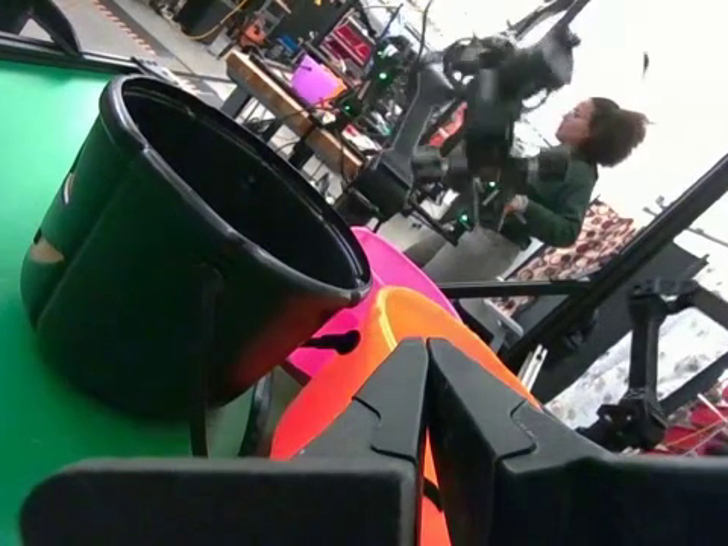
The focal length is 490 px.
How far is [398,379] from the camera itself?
3.23 inches

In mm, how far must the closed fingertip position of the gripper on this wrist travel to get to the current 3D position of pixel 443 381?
25

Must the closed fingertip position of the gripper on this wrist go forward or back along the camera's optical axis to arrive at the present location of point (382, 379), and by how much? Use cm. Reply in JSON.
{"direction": "back", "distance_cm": 2.6}

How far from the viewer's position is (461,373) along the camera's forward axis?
0.276ft

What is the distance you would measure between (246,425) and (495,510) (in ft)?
1.00

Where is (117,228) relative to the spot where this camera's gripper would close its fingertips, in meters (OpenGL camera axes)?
(-0.125, 0.040, -0.116)

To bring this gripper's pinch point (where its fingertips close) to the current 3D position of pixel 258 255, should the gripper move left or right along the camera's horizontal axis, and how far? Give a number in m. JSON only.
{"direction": "left", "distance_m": 0.061}

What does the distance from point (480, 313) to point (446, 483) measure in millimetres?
2720

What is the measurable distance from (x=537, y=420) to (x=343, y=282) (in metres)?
0.26

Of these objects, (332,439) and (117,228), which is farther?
(117,228)

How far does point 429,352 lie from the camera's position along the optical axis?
9.5 centimetres

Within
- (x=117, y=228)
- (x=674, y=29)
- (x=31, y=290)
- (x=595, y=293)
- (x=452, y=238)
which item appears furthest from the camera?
(x=674, y=29)

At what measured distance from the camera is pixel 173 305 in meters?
0.23

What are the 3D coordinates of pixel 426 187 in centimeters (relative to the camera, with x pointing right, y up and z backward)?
(8.5, 11.4, -65.6)

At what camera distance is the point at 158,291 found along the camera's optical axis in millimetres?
231

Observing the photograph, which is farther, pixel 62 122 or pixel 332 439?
pixel 62 122

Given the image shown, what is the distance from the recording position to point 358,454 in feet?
0.19

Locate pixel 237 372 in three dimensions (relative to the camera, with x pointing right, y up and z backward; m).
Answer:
(-0.069, -0.055, -0.273)

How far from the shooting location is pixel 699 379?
2.39m

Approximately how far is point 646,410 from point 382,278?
0.61 metres

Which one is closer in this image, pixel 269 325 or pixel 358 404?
pixel 358 404

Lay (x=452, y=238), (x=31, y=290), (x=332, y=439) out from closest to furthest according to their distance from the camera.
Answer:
(x=332, y=439) → (x=31, y=290) → (x=452, y=238)

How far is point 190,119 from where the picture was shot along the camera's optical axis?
0.33m

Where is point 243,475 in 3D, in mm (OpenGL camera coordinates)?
(-9, -14, -35)

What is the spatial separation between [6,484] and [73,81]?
1.603ft

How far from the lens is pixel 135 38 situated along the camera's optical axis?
3994 mm

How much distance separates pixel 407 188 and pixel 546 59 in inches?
10.78
